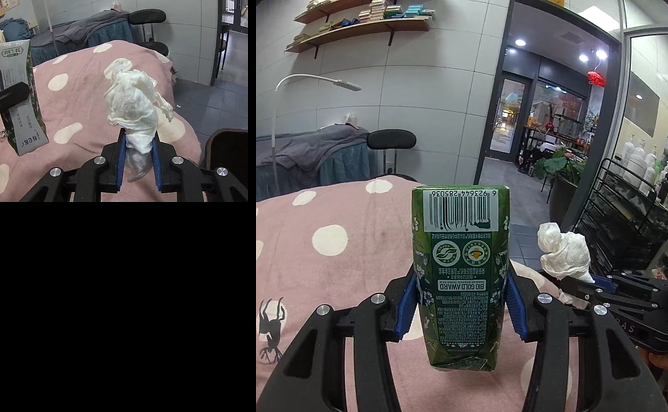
Which of the crumpled white tissue wad at pixel 136,101 and the dark bin at pixel 237,157 is at the front, depth-wise? Answer in a sentence.
When the crumpled white tissue wad at pixel 136,101 and the dark bin at pixel 237,157 are compared by distance to the camera, the closer is the crumpled white tissue wad.
The pink dotted bedcover at pixel 81,114 nearer to the lens than the point at 136,8? Return a boolean.
True
Tell me by how much the point at 195,106 is farther from the camera than the point at 111,158. (Unit: cm) Answer in a sentence.
Taking the point at 111,158 as the reference, the point at 195,106 is farther away by 103.0 cm.
The crumpled white tissue wad at pixel 136,101 and the pink dotted bedcover at pixel 81,114: distance, in cm? Answer in a sentence.
The distance separating the crumpled white tissue wad at pixel 136,101 and the pink dotted bedcover at pixel 81,114 is roughly 24.4 cm.
How far away does the point at 146,161 sit from the point where this was shot, in cm? Answer in a sentence.
The scene depth at the point at 146,161 is 10.9 cm.
Would you say the point at 247,109 is behind the point at 142,164, depth-wise, from the camera's view? Return a boolean.
True
